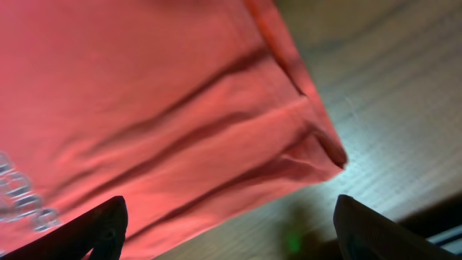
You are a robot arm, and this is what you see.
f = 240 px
In which lateral direction, left or right, does the orange-red garment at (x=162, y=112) sit relative to the gripper?
Answer: left
Estimate how much forward motion is left before the fingertips draw level with the orange-red garment. I need it in mm.
Answer: 131 mm
